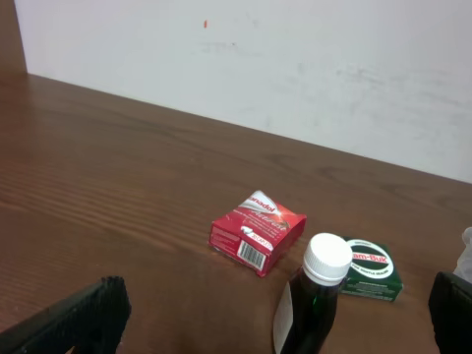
If detections are sorted by top-left-origin y in descending order, which comes first, the white cap at (329, 252) or the bottle at (305, 311)?
The bottle
Suppose the image is mirrored so that its left and right trade places. Is the white cap at (329, 252) then on the left or right side?
Left
